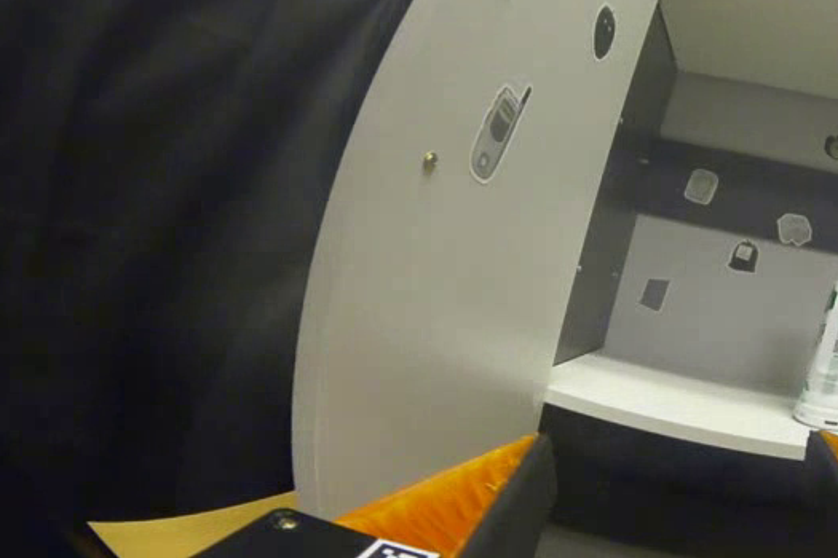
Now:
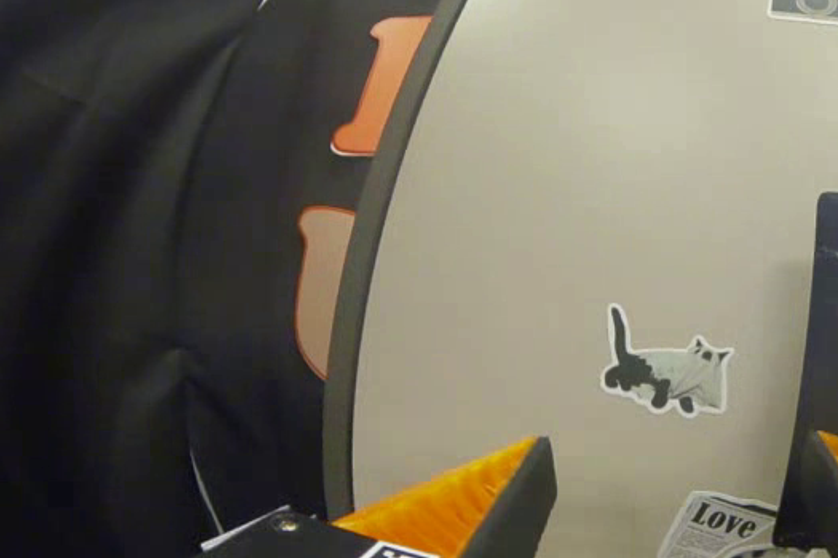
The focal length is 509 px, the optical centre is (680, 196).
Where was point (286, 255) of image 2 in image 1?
hidden
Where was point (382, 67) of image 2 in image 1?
hidden
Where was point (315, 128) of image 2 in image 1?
hidden
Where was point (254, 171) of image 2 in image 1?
hidden
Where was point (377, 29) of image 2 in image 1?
out of view
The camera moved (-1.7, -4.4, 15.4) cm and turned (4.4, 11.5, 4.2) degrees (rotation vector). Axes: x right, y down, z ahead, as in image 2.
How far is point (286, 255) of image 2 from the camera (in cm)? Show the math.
Match in image 1: hidden, so can't triangulate
Depth ≈ 58.8 cm
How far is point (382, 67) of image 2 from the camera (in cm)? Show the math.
Match in image 1: hidden, so can't triangulate
Depth ≈ 70.9 cm
